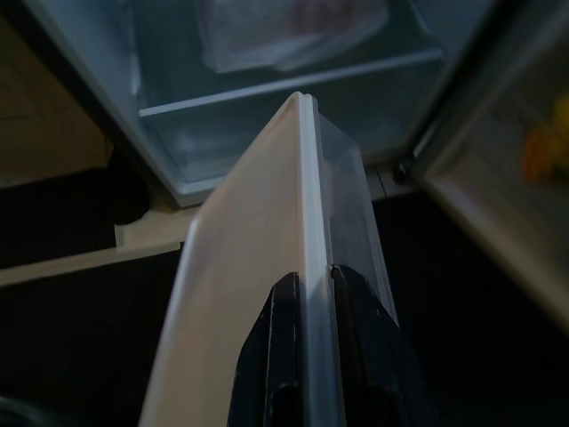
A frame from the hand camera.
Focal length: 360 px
The range from the camera to point 395,139 is 685 mm.
The range from the camera to point 118,223 is 707 mm.
The range from the camera to point 329,244 is 114 mm.
